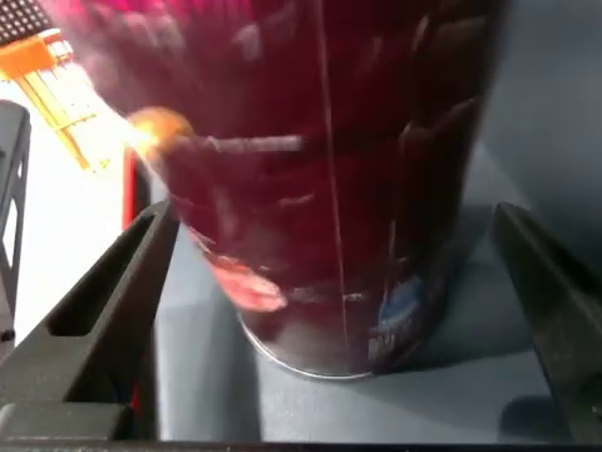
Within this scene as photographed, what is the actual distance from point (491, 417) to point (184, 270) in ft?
0.384

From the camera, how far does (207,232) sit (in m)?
0.081

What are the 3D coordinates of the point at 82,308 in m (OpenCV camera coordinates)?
(-0.045, 0.017, 0.085)

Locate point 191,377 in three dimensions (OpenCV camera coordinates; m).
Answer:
(-0.037, 0.050, 0.137)

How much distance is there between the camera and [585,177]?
160 millimetres

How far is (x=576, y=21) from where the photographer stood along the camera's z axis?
0.218 m

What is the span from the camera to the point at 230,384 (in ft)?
0.438

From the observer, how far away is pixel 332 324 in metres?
0.099

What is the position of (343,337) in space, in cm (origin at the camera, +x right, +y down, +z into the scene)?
(1.1, 2.8, 10.5)

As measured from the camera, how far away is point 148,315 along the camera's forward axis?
0.100 meters

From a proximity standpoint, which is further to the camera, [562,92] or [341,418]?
[562,92]

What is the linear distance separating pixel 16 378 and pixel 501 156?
6.98 inches

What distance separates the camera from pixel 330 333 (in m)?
0.103

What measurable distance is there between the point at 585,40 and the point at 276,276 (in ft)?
0.733

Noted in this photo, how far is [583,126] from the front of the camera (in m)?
0.175

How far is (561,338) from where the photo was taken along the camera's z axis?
88 mm

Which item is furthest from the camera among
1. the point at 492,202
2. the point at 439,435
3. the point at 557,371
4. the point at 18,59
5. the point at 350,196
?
the point at 18,59

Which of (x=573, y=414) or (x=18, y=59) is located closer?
(x=573, y=414)

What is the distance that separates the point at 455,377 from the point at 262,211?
0.092 m

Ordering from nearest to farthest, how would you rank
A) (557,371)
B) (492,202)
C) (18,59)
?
(557,371)
(492,202)
(18,59)

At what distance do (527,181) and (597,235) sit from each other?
3.2 cm

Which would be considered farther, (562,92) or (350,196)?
(562,92)

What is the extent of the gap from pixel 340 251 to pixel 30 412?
55mm
